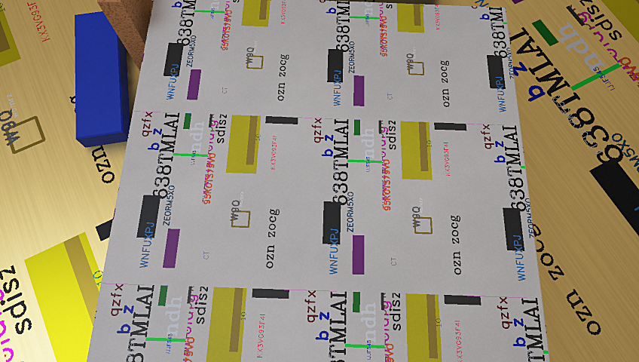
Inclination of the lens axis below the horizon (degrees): 71
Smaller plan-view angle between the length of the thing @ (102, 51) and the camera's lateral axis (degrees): 80
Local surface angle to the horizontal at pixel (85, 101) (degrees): 0
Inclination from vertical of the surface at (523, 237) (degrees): 90
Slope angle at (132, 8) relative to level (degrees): 90
